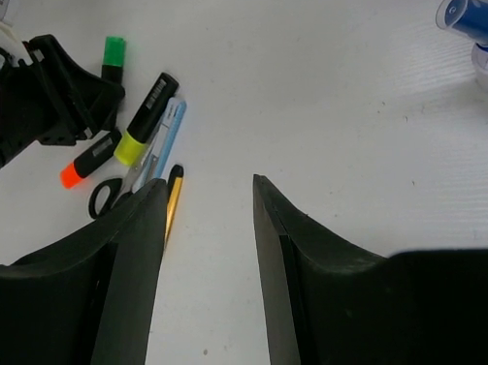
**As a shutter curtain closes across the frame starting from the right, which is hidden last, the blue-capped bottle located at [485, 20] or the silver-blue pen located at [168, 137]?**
the silver-blue pen

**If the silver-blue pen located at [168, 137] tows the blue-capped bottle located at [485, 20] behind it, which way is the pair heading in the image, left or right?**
left

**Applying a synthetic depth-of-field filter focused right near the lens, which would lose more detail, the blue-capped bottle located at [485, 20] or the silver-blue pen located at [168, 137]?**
the silver-blue pen

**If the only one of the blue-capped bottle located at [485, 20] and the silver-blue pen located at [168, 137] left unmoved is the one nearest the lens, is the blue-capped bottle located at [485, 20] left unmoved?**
yes

